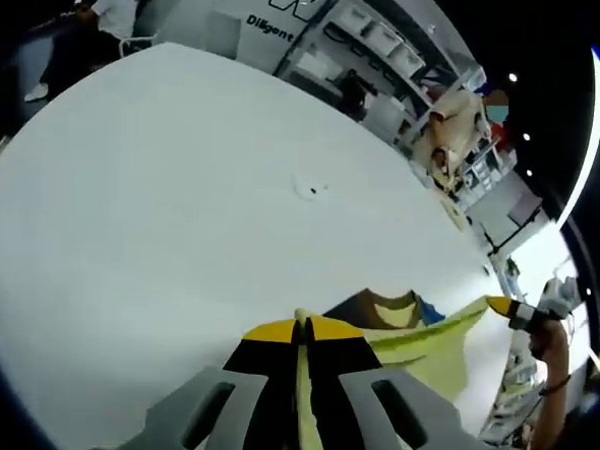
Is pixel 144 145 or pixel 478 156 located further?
pixel 478 156

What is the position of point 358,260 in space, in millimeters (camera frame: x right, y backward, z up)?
(77, -276, -47)

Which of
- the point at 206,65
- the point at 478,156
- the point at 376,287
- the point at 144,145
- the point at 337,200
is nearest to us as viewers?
the point at 144,145

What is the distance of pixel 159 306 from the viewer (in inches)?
4.84

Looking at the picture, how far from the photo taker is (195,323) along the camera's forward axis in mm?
132

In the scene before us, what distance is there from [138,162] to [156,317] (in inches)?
6.30

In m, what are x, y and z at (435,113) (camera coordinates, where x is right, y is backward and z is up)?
(0.841, -1.013, 0.693)

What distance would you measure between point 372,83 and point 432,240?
2.46 m

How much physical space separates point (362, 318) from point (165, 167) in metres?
0.27

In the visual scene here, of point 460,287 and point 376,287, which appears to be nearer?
point 376,287

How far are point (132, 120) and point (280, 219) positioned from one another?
0.800 ft

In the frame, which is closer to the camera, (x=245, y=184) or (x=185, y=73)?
(x=245, y=184)

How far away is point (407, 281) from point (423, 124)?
2342mm

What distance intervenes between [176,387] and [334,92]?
6.856 feet

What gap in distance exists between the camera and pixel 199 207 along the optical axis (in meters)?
0.19

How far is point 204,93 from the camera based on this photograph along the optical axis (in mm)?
326

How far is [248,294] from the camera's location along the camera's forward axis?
17.1cm

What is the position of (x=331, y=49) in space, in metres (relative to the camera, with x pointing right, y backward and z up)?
(0.328, -1.745, 1.899)

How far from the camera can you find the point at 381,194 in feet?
1.53

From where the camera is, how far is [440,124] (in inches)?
40.18

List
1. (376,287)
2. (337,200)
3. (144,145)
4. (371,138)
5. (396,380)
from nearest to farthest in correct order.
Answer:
(396,380) < (144,145) < (376,287) < (337,200) < (371,138)

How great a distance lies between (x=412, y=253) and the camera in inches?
15.13

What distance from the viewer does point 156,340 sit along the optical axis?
0.11 meters
